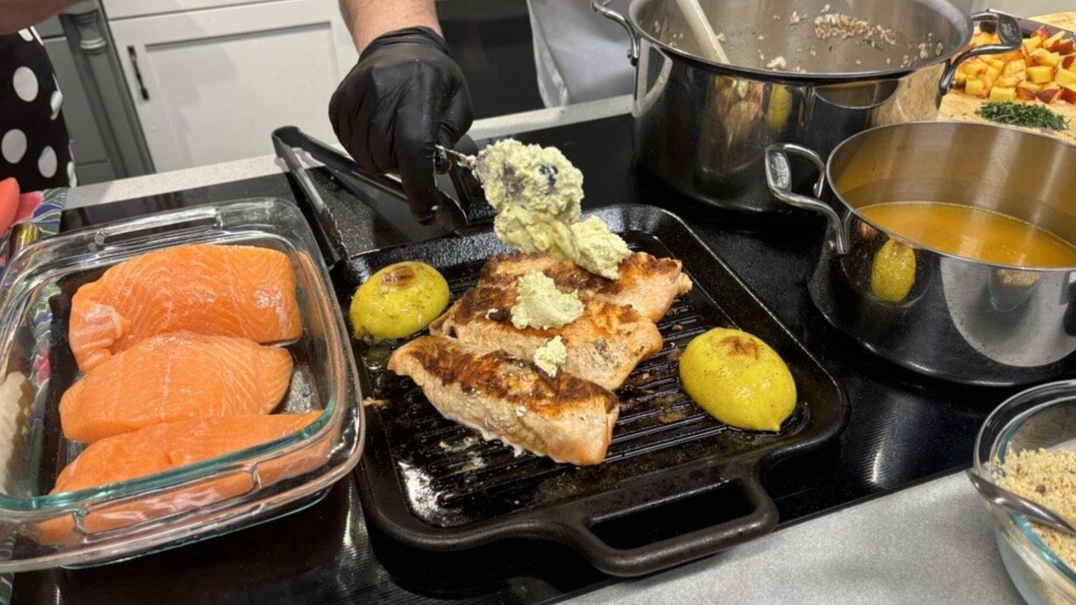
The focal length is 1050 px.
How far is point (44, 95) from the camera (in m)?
0.914
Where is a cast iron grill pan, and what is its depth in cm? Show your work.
Position in the image: (644, 447)
Edges: (368, 447), (846, 412)
Span in the image = √((846 − 368)² + (447 − 412)²) = 479 px
Real span ≈ 27.3 cm
Depth = focal length × real span ÷ span in the image = 1050 × 27.3 ÷ 479 = 59.8 cm
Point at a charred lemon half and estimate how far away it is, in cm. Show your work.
Position in the image: (738, 379)
Edges: (687, 347), (791, 413)
Span in the image = √((791 − 687)² + (413 − 347)²) = 123 px
Real span ≈ 7.2 cm
Depth = focal length × real span ÷ span in the image = 1050 × 7.2 ÷ 123 = 61.5 cm
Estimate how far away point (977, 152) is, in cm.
72.5
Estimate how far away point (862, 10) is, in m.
0.890
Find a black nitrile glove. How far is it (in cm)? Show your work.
Position in the image: (403, 109)
Edges: (403, 29), (411, 212)
Span in the image = √((411 − 403)² + (212 − 29)²) = 183 px
Real span ≈ 12.6 cm
Depth = focal length × real span ÷ span in the image = 1050 × 12.6 ÷ 183 = 72.3 cm
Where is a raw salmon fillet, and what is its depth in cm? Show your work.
Position in the image: (176, 454)
Edges: (39, 523), (329, 440)
Span in the image = √((329 − 39)² + (523 − 440)²) = 302 px
Real span ≈ 15.7 cm
Depth = focal length × real span ÷ span in the image = 1050 × 15.7 ÷ 302 = 54.6 cm
